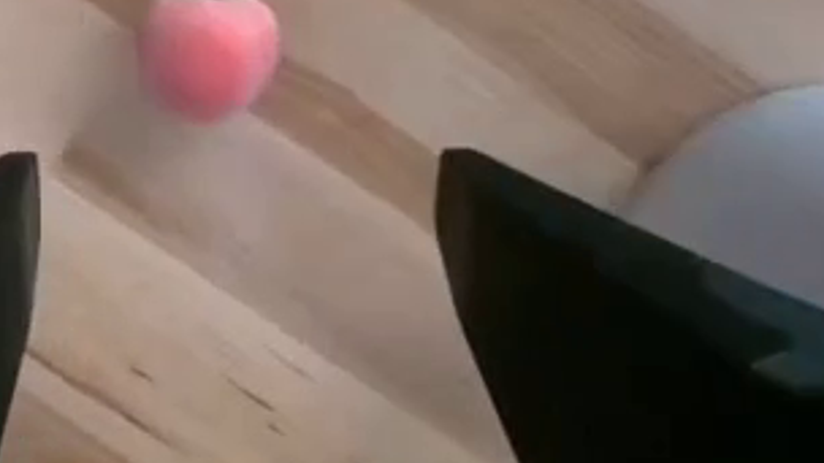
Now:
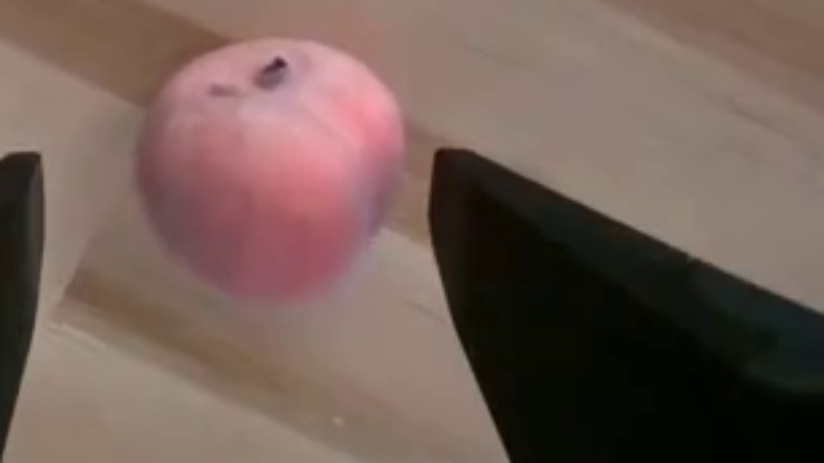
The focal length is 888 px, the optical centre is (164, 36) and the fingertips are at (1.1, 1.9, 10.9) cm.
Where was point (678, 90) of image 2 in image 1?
[427, 44]
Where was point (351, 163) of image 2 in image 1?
[253, 42]
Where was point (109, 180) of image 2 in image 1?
[104, 74]
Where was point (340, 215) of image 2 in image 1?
[242, 70]
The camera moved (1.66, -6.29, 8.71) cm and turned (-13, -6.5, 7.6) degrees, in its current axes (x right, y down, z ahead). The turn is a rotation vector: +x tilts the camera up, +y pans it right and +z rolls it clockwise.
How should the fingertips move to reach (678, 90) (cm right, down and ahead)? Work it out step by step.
Same point in image 1: (427, 44)
Lens distortion: small
With the camera's turn undone = (427, 44) rotated by (13, 6.5, -7.6) degrees = (535, -209)
Disparity in y = -209 - 90 = -299 px
Pixels from centre = -209 - 36 = -245 px
Depth = (focal length × move down - pixels from centre × move ahead) / disparity = (888 × (-6.29) - (-245) × 8.71) / (-299) = (-5585.52 - (-2133.95)) / (-299) = -3451.57 / (-299) = 11.5 cm
Right of the camera = (x - centre x) × depth / focal length = (678 - 164) × 11.5 / 888 = 6.7 cm
Down from the camera = (y - centre y) × depth / focal length = (90 - 36) × 11.5 / 888 = 0.7 cm
Offset = (right, down, depth) - fingertips = (6.7, 0.7, 11.5) - (1.1, 1.9, 10.9) = (5.6, -1.2, 0.6) cm
Between the fingers? no
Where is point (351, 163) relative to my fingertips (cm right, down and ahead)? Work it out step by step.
Same point in image 1: (253, 42)
Lens distortion: small
With the camera's turn undone = (253, 42) rotated by (13, 6.5, -7.6) degrees = (346, -184)
Disparity in y = -184 - 163 = -347 px
Pixels from centre = -184 - 36 = -220 px
Depth = (focal length × move down - pixels from centre × move ahead) / disparity = (888 × (-6.29) - (-220) × 8.71) / (-347) = (-5585.52 - (-1916.2)) / (-347) = -3669.32 / (-347) = 10.6 cm
Right of the camera = (x - centre x) × depth / focal length = (351 - 164) × 10.6 / 888 = 2.2 cm
Down from the camera = (y - centre y) × depth / focal length = (163 - 36) × 10.6 / 888 = 1.5 cm
Offset = (right, down, depth) - fingertips = (2.2, 1.5, 10.6) - (1.1, 1.9, 10.9) = (1.1, -0.4, -0.3) cm
Between the fingers? yes
